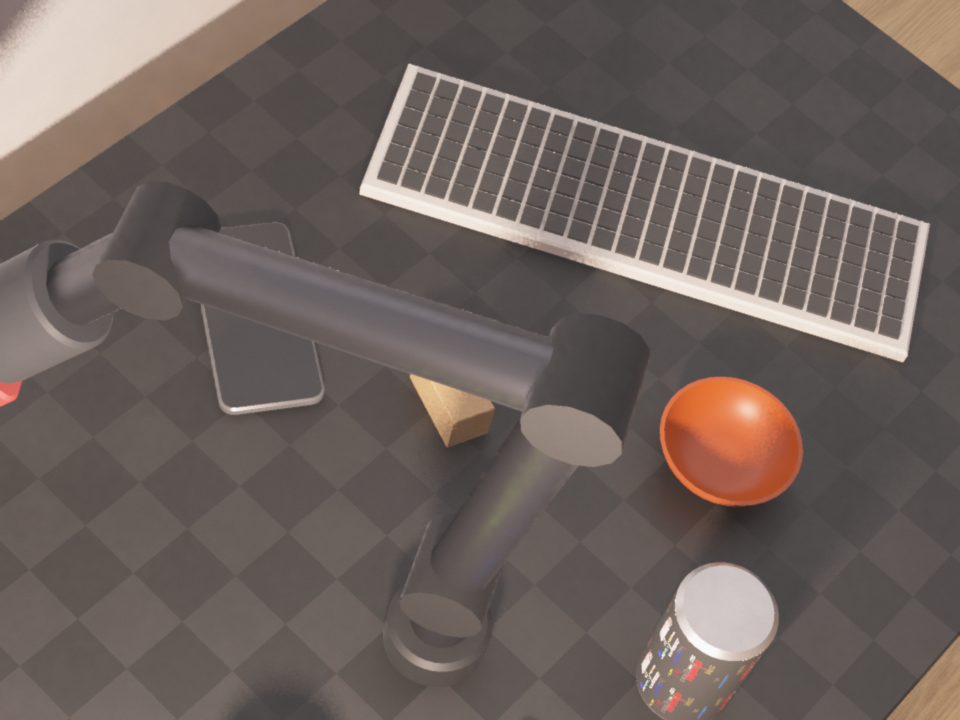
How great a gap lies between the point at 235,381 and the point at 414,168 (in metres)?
0.23

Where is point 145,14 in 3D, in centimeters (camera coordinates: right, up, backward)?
(-26.2, 27.1, -146.0)

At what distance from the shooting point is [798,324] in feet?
4.64

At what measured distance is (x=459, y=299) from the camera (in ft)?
4.57

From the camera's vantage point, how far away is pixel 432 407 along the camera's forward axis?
4.346ft

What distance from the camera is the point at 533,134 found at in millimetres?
1462

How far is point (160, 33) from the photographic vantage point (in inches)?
58.87

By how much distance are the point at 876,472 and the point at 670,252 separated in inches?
8.92

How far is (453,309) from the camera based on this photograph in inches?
38.14

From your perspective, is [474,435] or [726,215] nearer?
[474,435]

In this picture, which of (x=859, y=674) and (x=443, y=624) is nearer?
(x=443, y=624)

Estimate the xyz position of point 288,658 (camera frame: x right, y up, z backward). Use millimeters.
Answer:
(-126, -196, -1225)

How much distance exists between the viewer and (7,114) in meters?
1.41

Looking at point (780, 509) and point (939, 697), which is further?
point (939, 697)

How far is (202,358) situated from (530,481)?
41.2 centimetres

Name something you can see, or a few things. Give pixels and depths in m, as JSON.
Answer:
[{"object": "bowl", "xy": [731, 441], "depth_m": 1.357}]

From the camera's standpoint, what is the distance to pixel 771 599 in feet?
3.81

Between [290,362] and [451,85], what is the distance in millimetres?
285
